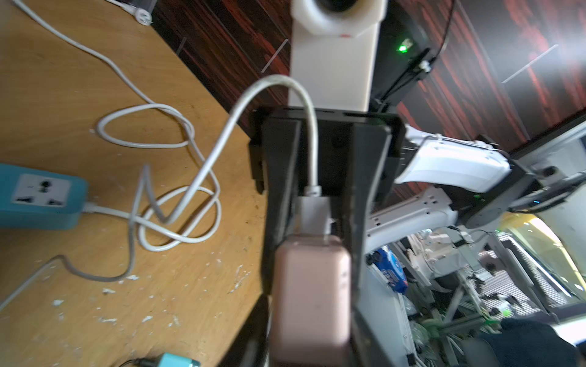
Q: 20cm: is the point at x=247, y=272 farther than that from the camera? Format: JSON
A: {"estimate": true}
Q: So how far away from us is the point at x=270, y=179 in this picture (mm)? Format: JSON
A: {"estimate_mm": 95}
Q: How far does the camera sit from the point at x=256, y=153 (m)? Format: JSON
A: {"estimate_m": 0.12}
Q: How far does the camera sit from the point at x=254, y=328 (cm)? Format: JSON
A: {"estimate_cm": 8}
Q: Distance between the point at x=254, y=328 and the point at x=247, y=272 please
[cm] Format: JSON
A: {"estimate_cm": 33}
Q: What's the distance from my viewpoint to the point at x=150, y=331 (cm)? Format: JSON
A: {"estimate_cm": 24}
